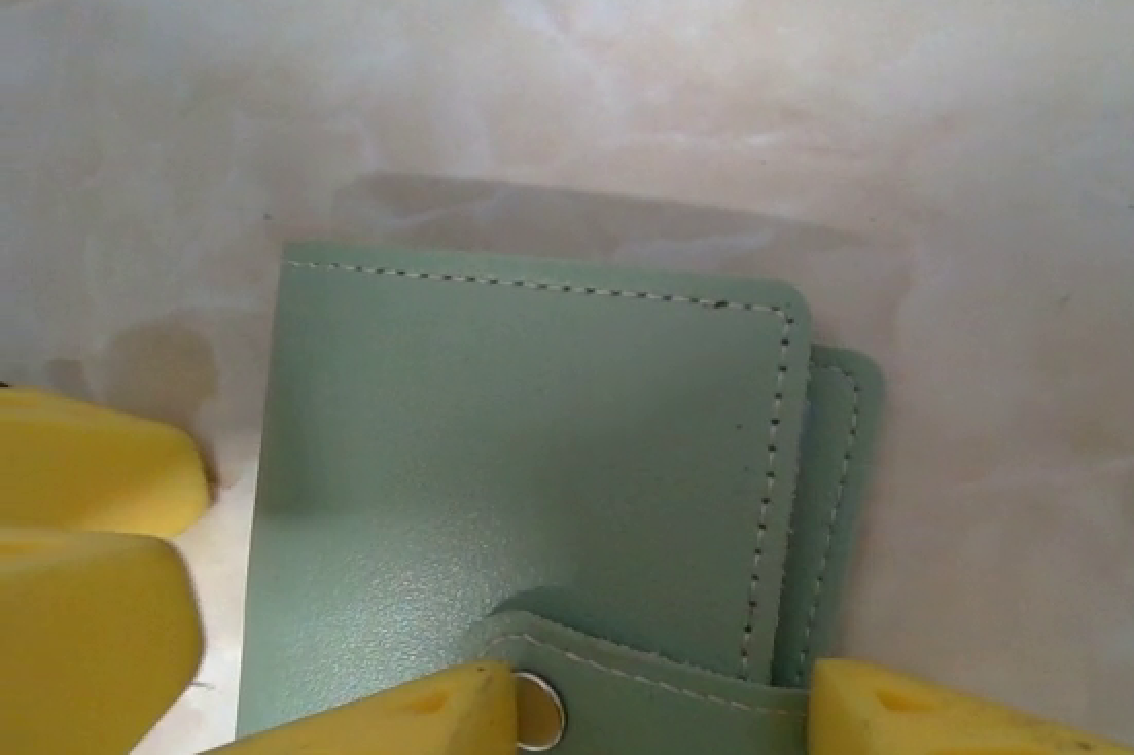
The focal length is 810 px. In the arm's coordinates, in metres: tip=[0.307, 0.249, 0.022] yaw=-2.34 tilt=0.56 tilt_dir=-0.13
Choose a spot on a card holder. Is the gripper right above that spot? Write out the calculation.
Card holder: pixel (610, 461)
Where the gripper would land: (664, 699)
Gap right in the image ~ -0.006 m
Gap up in the image ~ 0.028 m
Image right, in the arm's axes = (cos(yaw), sin(yaw)) = (cos(-2.34), sin(-2.34)) = (-0.696, -0.718)
Image up, in the arm's axes = (-sin(yaw), cos(yaw)) = (0.718, -0.696)
Move = gap right * image right + gap up * image up = -0.006 * (-0.696, -0.718) + 0.028 * (0.718, -0.696) = (0.024, -0.015) m
Goal = tip + move = (0.307, 0.249) + (0.024, -0.015) = (0.331, 0.234) m
Length of the move = sqrt(0.024**2 + (-0.015)**2) = 0.028 m
Lined up (within 0.02 m)? 0.028 >= 0.02, so no
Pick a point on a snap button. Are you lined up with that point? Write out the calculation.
Snap button: pixel (542, 714)
Where the gripper would land: (664, 699)
Gap right in the image ~ -0.015 m
Gap up in the image ~ -0.003 m
Image right, in the arm's axes = (cos(yaw), sin(yaw)) = (cos(-2.34), sin(-2.34)) = (-0.696, -0.718)
Image up, in the arm's axes = (-sin(yaw), cos(yaw)) = (0.718, -0.696)
Move = gap right * image right + gap up * image up = -0.015 * (-0.696, -0.718) + (-0.003) * (0.718, -0.696) = (0.008, 0.013) m
Goal = tip + move = (0.307, 0.249) + (0.008, 0.013) = (0.315, 0.262) m
Length of the move = sqrt(0.008**2 + 0.013**2) = 0.015 m
Lined up (within 0.02 m)? 0.015 < 0.02, so yes
